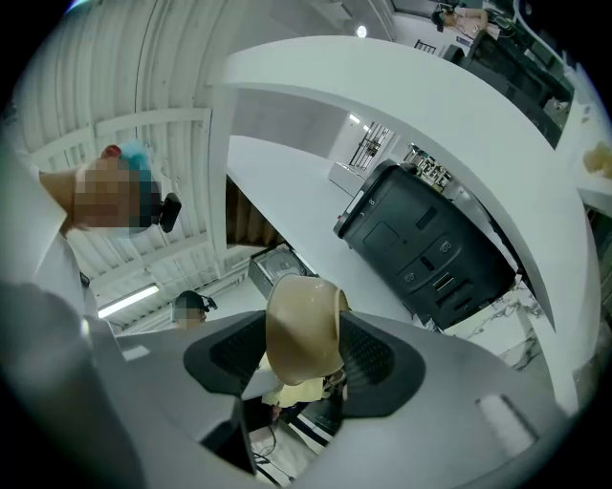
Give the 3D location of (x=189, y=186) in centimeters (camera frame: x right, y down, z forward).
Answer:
(-137.5, -64.7, 137.7)

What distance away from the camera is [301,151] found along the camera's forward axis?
2.78 m

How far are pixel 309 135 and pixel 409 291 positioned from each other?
4.95 metres

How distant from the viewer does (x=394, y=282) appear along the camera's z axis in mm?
696

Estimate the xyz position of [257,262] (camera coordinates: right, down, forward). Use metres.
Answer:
(-0.597, 0.259, 1.722)

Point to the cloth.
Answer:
[291,390]

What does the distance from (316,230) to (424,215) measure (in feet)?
2.40

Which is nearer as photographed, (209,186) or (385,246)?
(385,246)

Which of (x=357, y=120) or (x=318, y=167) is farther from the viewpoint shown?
(x=357, y=120)

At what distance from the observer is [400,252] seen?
63.2cm

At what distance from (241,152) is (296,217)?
4.841ft

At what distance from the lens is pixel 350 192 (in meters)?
1.86

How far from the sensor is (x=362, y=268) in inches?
39.61

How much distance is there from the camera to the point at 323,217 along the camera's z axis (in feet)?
4.20

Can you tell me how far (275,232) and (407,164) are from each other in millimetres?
2255

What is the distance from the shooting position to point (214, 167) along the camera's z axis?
1.25 meters

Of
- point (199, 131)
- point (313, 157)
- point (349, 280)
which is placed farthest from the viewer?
point (313, 157)

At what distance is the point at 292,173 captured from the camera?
1.74m
